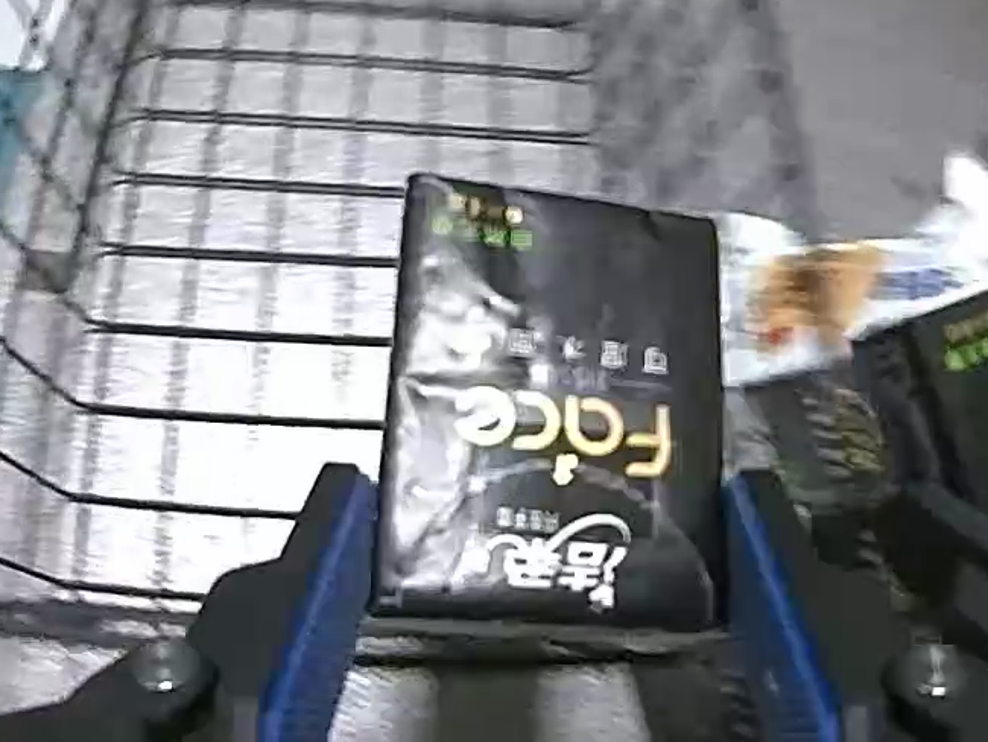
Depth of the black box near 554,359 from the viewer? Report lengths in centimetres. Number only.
13.6

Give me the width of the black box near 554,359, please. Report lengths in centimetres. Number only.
4.9

